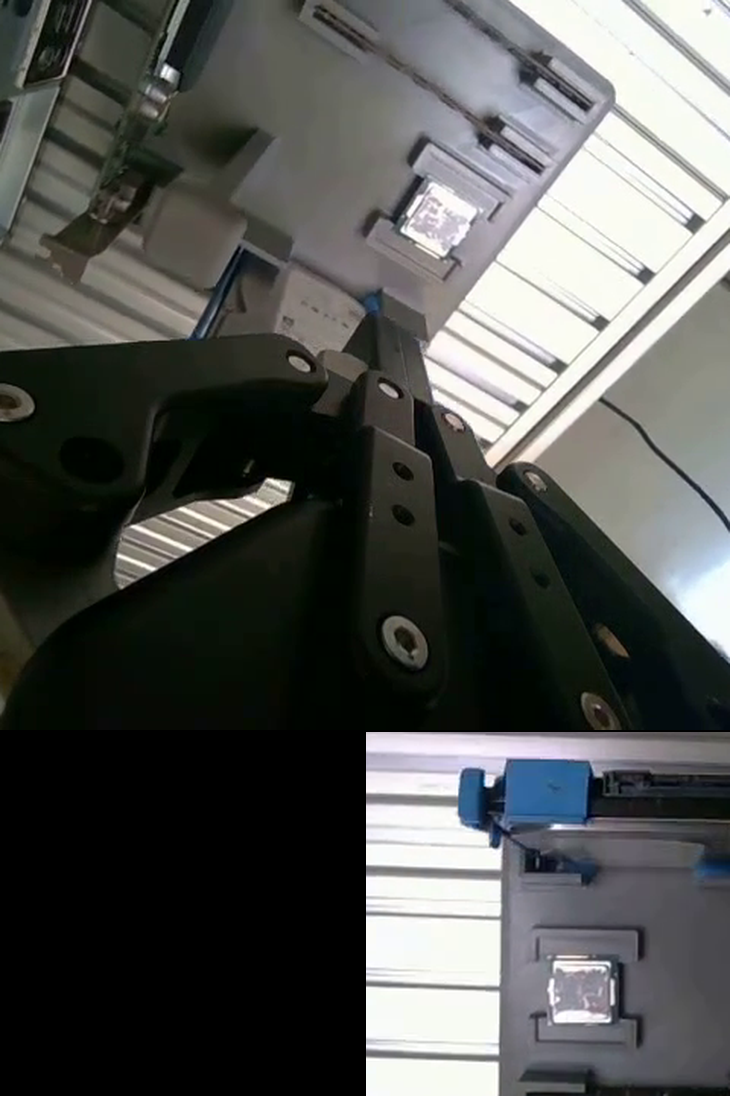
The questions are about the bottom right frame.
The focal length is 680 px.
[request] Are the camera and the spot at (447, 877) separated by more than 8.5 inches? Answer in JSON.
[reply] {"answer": true}
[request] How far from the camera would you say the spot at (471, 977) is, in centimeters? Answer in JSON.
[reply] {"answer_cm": 38.2}
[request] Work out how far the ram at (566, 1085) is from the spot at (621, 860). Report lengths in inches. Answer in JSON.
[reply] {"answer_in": 4.6}
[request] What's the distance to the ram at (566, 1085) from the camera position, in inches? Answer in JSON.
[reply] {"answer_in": 13.6}
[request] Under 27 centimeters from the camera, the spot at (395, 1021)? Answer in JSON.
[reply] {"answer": false}
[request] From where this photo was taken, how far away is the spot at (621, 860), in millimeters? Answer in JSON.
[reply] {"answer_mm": 326}
